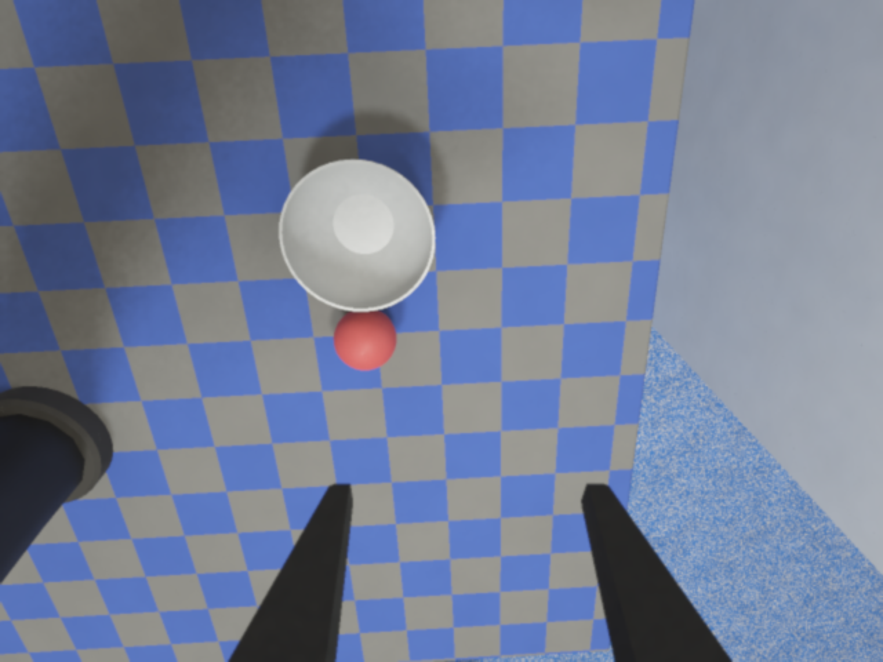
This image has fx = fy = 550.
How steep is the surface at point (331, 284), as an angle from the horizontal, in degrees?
60
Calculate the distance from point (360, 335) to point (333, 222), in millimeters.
71
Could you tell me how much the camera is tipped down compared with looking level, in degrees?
65
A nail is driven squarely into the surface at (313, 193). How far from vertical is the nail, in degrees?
53
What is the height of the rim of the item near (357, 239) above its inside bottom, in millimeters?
34
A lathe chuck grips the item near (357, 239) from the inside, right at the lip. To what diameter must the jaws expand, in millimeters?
83
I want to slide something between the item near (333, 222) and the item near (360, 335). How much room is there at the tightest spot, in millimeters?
9
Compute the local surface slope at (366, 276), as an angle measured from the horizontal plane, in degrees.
47
